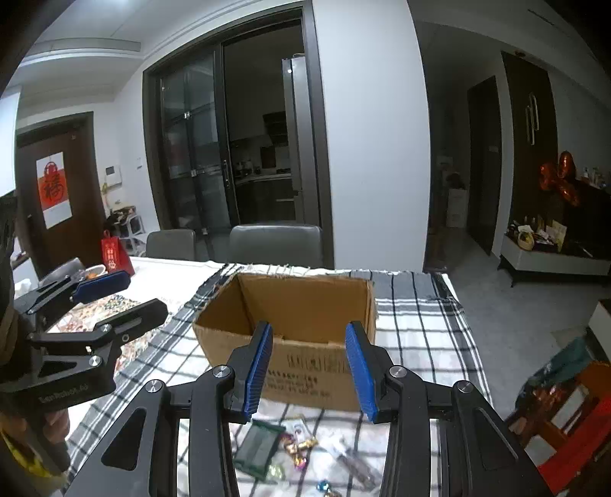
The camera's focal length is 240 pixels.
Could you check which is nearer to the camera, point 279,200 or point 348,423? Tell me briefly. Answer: Of the two, point 279,200 and point 348,423, the one nearest the camera is point 348,423.
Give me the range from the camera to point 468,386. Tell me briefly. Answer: Measured from the camera, point 468,386 is 0.06m away.
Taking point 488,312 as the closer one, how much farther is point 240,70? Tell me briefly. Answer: With point 488,312 set to zero depth, point 240,70 sits at 1.27m.
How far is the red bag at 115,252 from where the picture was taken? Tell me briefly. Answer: The z-distance from the camera to the red bag at 115,252 is 0.72m.
